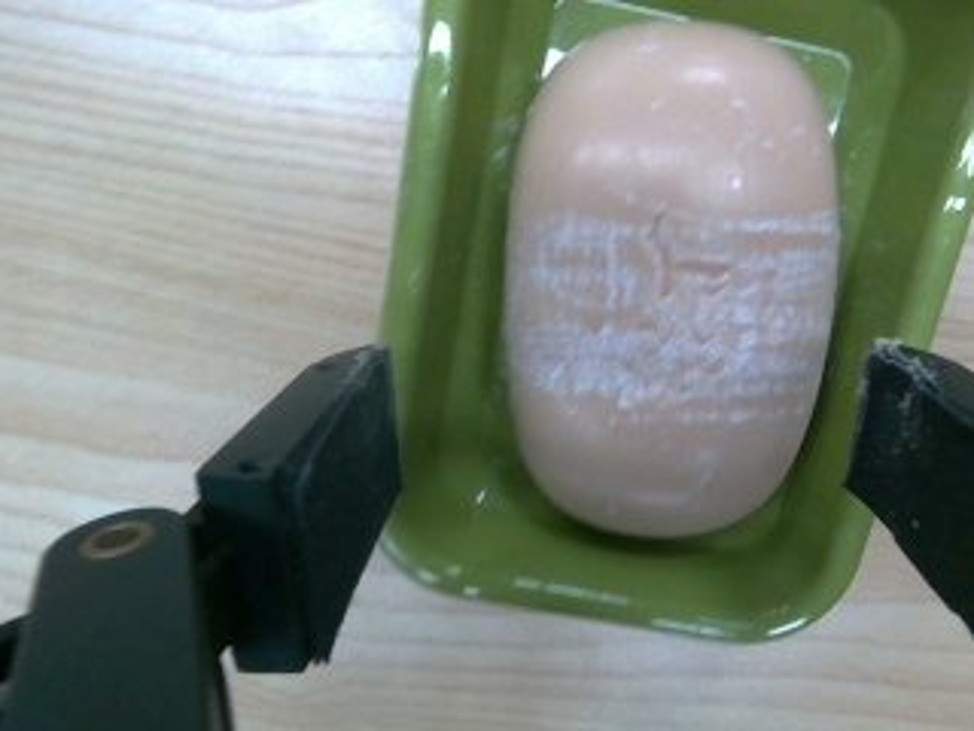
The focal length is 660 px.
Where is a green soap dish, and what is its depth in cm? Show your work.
Pixel: (911, 62)
Endpoints: (394, 253), (931, 327)
Size in pixels = √((931 − 394)² + (327 − 253)²) = 542 px
Physical size ≈ 9.1 cm
Distance from the camera = focal length × physical size ÷ size in pixels = 660 × 9.1 ÷ 542 = 11.1 cm
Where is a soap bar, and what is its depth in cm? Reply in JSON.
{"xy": [722, 205], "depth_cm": 8.0}
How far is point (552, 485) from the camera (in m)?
0.116
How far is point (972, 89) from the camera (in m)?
0.107
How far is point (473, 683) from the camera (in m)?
0.161
